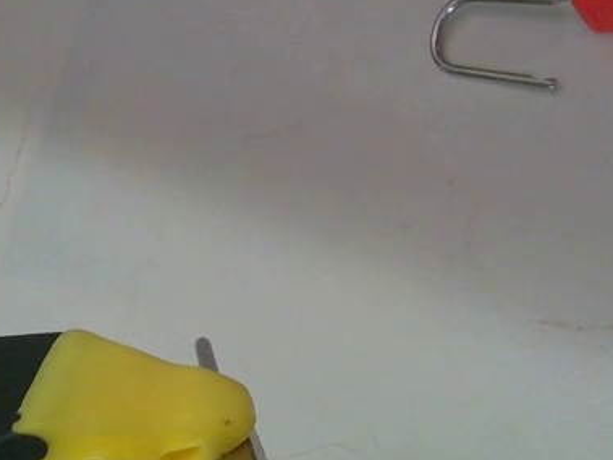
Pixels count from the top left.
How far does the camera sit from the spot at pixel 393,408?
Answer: Depth: 23.0 centimeters.
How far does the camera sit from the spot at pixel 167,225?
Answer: Depth: 34.5 centimeters.
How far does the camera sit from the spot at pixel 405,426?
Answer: Depth: 22.5 centimeters.
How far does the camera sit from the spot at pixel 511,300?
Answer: Depth: 21.3 centimeters.
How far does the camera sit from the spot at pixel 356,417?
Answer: Depth: 23.9 centimeters.
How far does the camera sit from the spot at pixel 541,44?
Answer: Depth: 23.0 centimeters.
